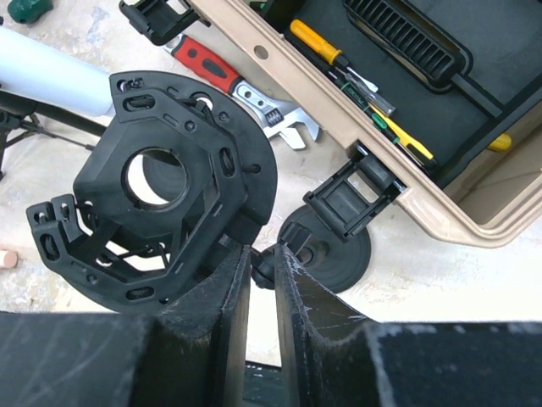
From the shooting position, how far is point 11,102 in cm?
23.5

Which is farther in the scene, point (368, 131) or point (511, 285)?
point (511, 285)

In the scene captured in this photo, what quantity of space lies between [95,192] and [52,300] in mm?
444

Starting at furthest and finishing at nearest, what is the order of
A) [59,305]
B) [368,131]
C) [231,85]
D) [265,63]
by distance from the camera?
1. [59,305]
2. [231,85]
3. [265,63]
4. [368,131]

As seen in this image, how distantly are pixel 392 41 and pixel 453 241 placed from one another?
21.0cm

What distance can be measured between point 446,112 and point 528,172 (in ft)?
0.462

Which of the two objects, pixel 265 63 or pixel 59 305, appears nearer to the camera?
pixel 265 63

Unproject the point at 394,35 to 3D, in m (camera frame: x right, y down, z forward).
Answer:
(0.117, -0.160, 0.353)

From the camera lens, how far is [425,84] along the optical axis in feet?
1.262

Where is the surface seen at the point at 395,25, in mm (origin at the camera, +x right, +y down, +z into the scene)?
(118, -168, 352)

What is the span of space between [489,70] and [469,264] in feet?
0.660

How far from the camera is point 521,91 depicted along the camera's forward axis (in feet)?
1.143

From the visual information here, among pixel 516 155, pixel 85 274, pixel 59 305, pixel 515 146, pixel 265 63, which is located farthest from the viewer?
pixel 59 305

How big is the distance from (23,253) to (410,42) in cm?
58.4

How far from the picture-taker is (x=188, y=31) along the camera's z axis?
1.637 feet

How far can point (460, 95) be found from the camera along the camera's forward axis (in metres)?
0.381

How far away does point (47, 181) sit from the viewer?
1.768 ft

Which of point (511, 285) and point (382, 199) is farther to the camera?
point (511, 285)

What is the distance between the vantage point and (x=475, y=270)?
0.403 metres

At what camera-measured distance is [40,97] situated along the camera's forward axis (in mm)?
206

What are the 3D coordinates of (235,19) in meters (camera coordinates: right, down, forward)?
(-0.029, -0.148, 0.297)

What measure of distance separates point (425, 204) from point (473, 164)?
193 millimetres

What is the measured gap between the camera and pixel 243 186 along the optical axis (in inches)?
6.33
